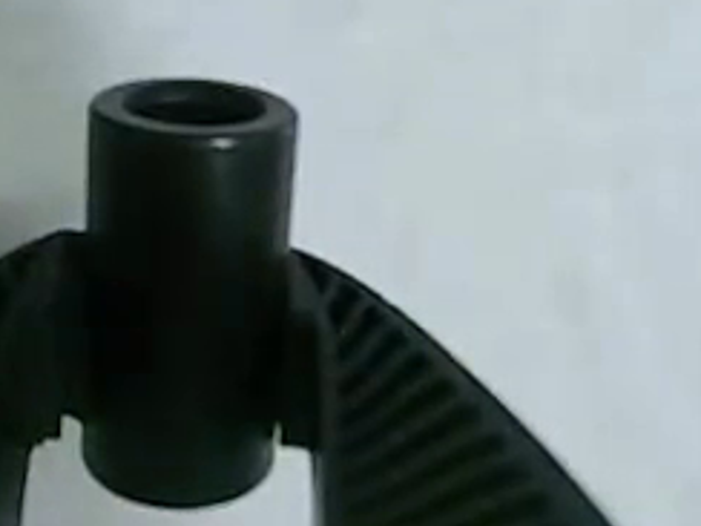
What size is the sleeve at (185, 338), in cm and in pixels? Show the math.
True size ≈ 4.3 cm
Opposite edges: (178, 507), (196, 82)
Size in the image = sqrt((196 - 178)^2 + (507 - 82)^2) = 425 px
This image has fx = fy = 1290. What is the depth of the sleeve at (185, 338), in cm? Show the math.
Depth = focal length * true size / size in the image = 1290 * 4.3 / 425 = 13.1 cm
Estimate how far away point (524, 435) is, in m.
0.104
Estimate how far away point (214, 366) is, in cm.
12.5
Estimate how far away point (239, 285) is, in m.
0.124
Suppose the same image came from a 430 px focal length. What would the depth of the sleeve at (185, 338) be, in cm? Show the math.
Depth = focal length * true size / size in the image = 430 * 4.3 / 425 = 4.4 cm
